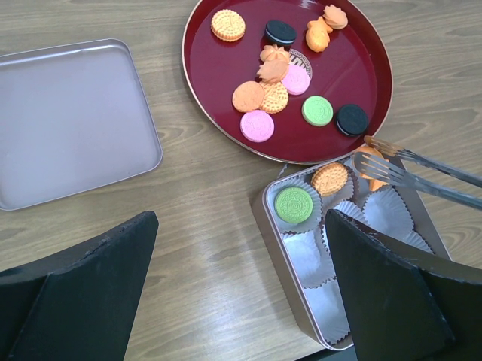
The nearer to the camera, of the red plate at pixel (x=352, y=71) and the green cookie at pixel (x=294, y=202), is the green cookie.
